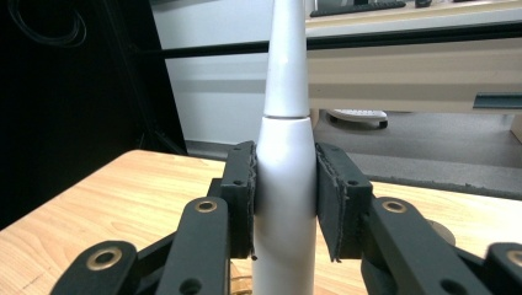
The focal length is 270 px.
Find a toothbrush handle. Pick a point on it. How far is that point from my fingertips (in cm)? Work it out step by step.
Where the fingertips would meet: at (281, 167), depth ≈ 11.2 cm
Toothbrush handle: at (285, 184), depth ≈ 9.3 cm
Forward = object depth − fingertip depth = 9.3 − 11.2 = -1.9 cm
Right of the fingertips ≈ 0.0 cm
Down from the fingertips ≈ 0.5 cm
Straight-line distance = √(forward² + right² + down²) = √((-1.9)² + 0.0² + 0.5²) = 2.0 cm
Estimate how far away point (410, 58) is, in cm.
104.2
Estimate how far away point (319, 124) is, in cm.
181.1
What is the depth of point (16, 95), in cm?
105.9
